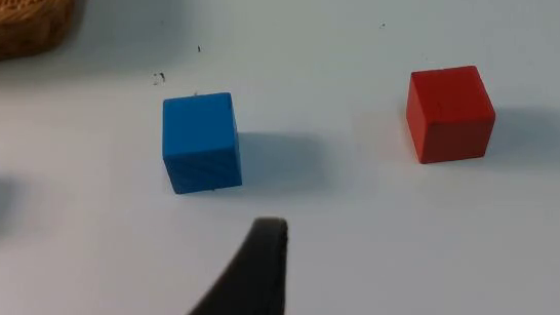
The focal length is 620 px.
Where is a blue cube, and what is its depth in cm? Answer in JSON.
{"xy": [200, 141], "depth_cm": 42.3}
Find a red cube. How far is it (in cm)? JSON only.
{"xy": [451, 114], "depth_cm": 42.9}
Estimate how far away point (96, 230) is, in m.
0.439
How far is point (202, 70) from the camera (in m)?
0.536
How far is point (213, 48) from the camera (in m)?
0.552
